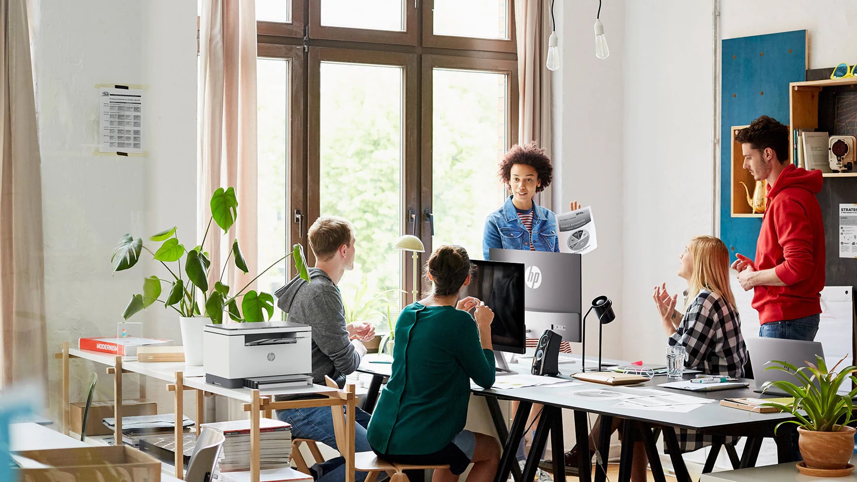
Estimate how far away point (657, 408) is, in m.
3.053
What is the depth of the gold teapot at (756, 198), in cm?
486.7
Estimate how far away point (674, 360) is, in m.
3.756
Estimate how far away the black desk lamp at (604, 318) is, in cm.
377.1
